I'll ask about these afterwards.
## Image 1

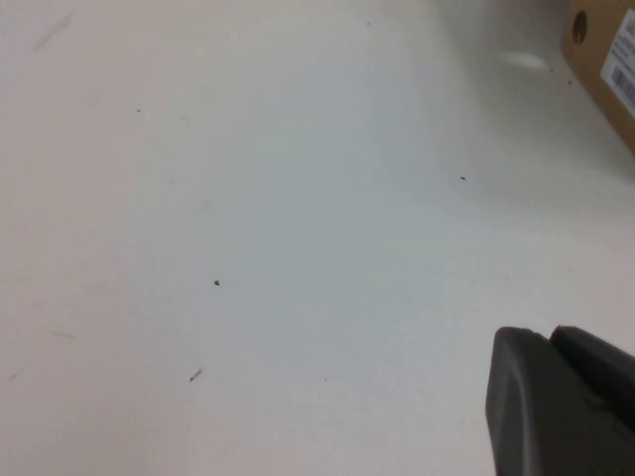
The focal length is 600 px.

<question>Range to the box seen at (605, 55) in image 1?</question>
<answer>Its depth is about 0.436m.</answer>
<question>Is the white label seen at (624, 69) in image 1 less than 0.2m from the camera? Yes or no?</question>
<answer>No.</answer>
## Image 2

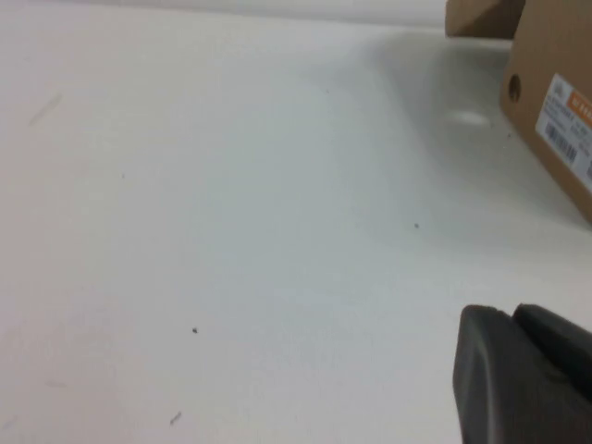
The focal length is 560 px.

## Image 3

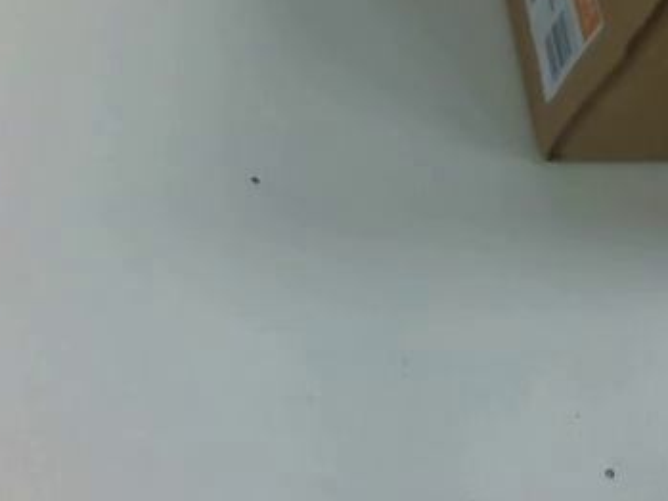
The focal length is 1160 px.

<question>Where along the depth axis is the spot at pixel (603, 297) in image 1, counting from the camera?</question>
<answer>Looks like 0.297m.</answer>
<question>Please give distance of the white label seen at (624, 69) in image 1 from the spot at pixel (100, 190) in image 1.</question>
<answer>Around 0.348m.</answer>
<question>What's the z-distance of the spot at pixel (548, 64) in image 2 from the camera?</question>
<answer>0.446m, roughly.</answer>
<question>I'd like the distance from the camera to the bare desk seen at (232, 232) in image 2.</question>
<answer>0.349m.</answer>
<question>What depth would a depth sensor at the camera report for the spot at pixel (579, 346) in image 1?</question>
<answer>Roughly 0.101m.</answer>
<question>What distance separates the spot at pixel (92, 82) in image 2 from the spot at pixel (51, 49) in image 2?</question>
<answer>About 0.089m apart.</answer>
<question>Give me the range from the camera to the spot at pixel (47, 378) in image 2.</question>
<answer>I'd say 0.253m.</answer>
